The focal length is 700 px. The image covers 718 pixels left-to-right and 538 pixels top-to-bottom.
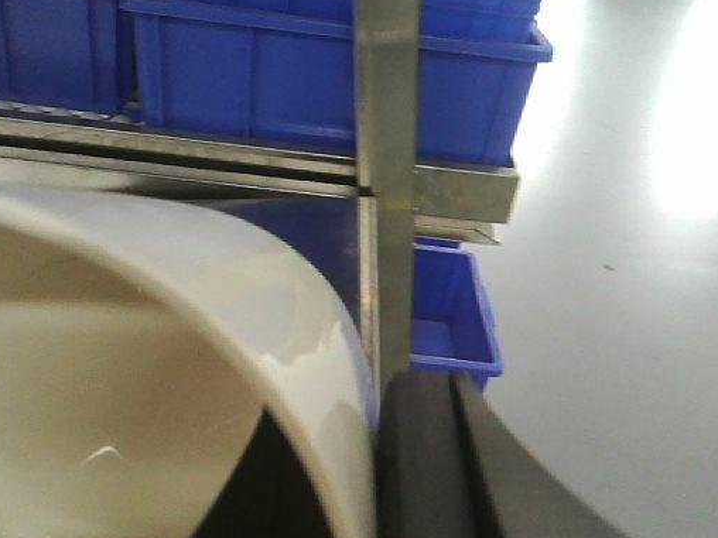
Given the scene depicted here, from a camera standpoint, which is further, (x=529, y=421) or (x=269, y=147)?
(x=529, y=421)

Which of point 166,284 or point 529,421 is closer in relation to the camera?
point 166,284

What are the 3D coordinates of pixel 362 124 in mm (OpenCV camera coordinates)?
(3, -147, 705)

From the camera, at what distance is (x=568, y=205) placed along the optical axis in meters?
2.19

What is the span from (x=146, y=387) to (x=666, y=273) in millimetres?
1918

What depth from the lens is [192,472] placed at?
16.4 cm

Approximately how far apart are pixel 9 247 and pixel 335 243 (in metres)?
0.54

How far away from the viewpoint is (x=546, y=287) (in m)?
1.84

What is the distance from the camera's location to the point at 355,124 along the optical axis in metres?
0.71

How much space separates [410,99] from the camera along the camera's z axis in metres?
0.68

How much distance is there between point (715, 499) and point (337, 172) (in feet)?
3.26

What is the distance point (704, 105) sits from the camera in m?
2.81

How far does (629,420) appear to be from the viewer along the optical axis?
1.46m

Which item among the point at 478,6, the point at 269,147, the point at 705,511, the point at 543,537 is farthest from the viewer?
the point at 705,511

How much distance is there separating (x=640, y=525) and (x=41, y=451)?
1297mm

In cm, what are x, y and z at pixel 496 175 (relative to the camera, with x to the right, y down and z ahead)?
(15.4, -10.5, 78.4)

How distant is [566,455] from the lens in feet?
4.55
